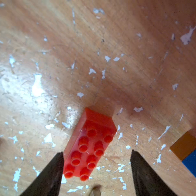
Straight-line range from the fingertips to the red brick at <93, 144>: 0.01m.
